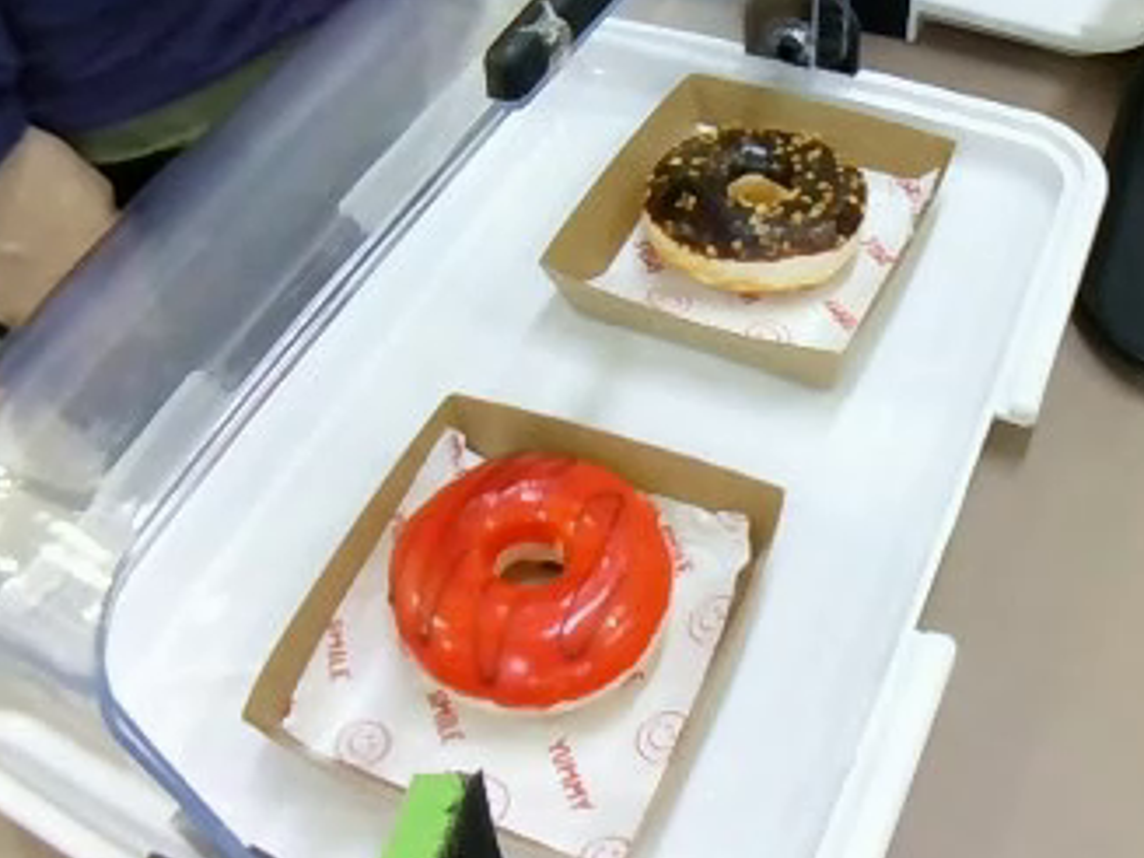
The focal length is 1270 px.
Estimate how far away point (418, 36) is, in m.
0.328
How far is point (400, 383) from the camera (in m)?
0.492
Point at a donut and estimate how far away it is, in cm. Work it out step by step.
Location: (502, 642)
Edge pixels: (390, 583), (669, 583)
Size in the image = 669 - 390 = 279 px
Actual size ≈ 9.0 cm
Distance = focal length · actual size / size in the image = 1270 · 9.0 / 279 = 41.0 cm
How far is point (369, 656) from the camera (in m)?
0.406
